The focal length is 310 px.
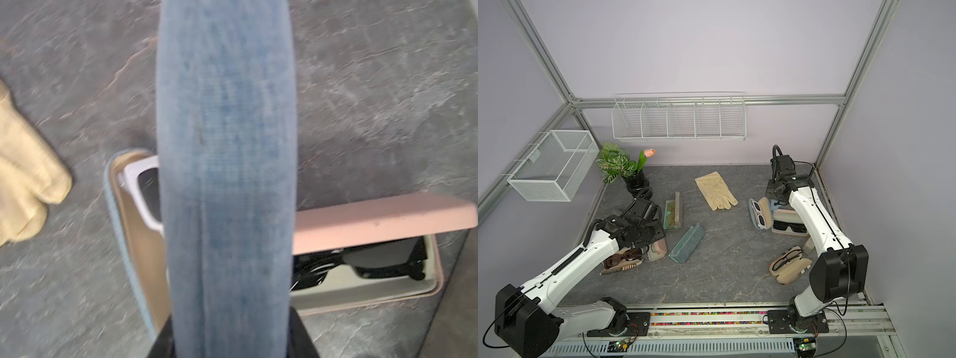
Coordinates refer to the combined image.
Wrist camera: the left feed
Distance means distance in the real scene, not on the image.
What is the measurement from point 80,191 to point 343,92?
0.279m

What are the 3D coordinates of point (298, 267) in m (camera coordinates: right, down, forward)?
(0.052, 0.072, 0.280)

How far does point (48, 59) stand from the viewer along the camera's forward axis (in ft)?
1.020

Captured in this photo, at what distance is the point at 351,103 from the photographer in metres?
0.306

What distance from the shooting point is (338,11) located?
0.313 m

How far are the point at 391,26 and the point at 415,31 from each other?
0.081 ft

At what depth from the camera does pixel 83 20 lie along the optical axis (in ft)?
1.028

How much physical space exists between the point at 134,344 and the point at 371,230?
0.231 metres

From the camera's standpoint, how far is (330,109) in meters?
0.306

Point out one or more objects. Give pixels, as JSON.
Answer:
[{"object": "blue fabric glasses case", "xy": [225, 126]}]

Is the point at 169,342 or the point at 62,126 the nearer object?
the point at 169,342

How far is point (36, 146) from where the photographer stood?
0.966ft

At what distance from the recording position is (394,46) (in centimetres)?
31.0

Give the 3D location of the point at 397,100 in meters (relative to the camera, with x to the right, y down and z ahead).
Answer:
(0.155, -0.074, 0.307)

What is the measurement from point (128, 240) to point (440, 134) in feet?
0.993

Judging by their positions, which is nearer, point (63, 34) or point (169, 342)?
point (169, 342)

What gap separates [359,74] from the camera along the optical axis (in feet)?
1.012
